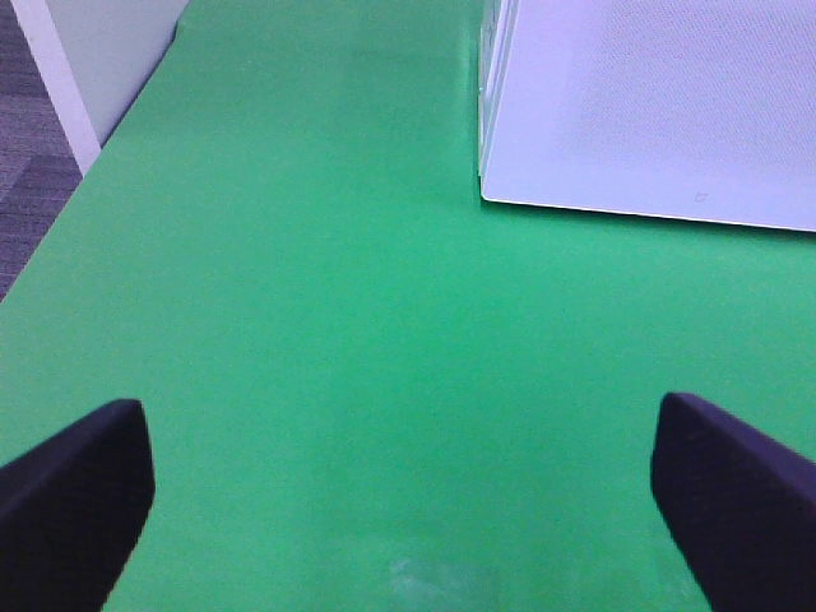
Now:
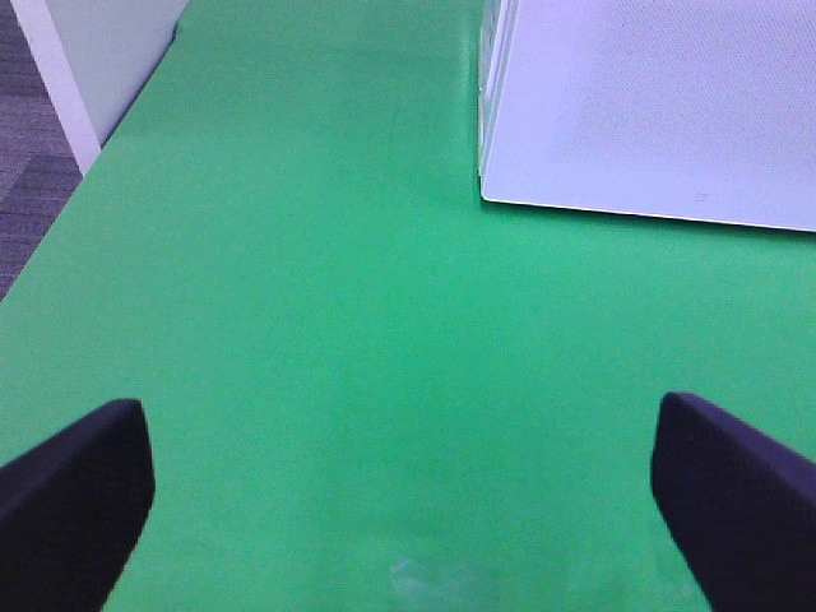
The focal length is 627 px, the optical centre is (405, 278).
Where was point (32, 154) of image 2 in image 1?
[32, 154]
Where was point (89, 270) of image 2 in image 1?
[89, 270]
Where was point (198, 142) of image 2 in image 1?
[197, 141]
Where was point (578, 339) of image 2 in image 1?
[578, 339]
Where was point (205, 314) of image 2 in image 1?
[205, 314]
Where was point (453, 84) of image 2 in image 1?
[453, 84]
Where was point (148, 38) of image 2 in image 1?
[148, 38]
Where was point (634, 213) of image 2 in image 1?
[635, 213]
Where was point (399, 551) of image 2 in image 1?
[399, 551]
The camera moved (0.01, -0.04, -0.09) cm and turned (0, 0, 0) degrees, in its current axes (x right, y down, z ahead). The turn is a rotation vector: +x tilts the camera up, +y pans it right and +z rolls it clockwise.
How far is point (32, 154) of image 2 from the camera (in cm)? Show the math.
Match in image 1: (32, 154)
Lens distortion: small
Without the rotation = (32, 154) rotated by (0, 0, 0) degrees = (32, 154)
Disparity in x = 32 - 32 = 0 px, too small to triangulate
Estimated depth ≈ 210.0 cm
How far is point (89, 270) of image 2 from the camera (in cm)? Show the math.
Match in image 1: (89, 270)
Lens distortion: small
Without the rotation = (89, 270) rotated by (0, 0, 0) degrees = (89, 270)
Disparity in x = 89 - 89 = 0 px, too small to triangulate
Estimated depth ≈ 49.2 cm
